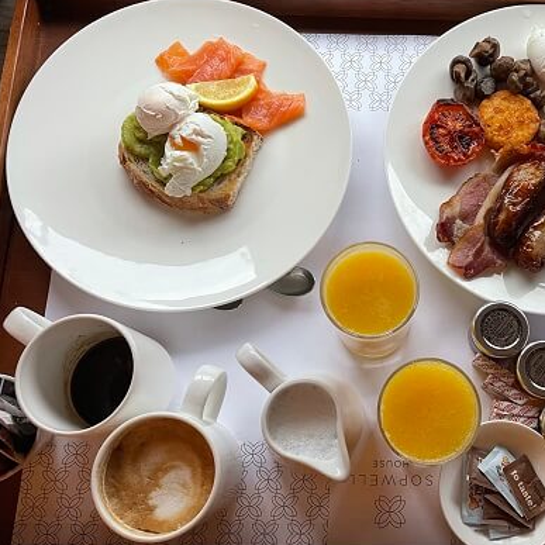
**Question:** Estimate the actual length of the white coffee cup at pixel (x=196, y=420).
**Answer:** It's about 13.4 centimeters long.

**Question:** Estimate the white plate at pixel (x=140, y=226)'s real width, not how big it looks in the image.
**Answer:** Looks like 26.8 centimeters.

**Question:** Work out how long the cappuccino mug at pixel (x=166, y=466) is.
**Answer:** Around 13.2 centimeters, longest side.

